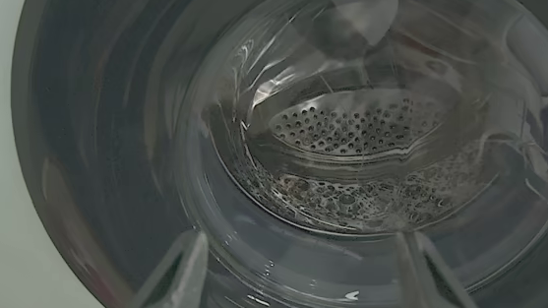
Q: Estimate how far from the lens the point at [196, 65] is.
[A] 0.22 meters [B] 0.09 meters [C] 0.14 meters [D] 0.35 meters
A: [D] 0.35 meters
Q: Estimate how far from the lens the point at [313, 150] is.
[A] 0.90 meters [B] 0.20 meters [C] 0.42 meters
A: [C] 0.42 meters
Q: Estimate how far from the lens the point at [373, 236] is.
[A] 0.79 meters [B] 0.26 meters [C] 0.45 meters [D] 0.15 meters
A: [C] 0.45 meters
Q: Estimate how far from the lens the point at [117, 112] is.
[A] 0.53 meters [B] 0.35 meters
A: [B] 0.35 meters
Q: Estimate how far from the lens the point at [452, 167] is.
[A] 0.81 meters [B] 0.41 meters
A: [B] 0.41 meters
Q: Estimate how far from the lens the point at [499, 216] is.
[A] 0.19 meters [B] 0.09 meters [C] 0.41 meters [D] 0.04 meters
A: [C] 0.41 meters
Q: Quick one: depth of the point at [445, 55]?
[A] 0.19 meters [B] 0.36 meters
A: [B] 0.36 meters
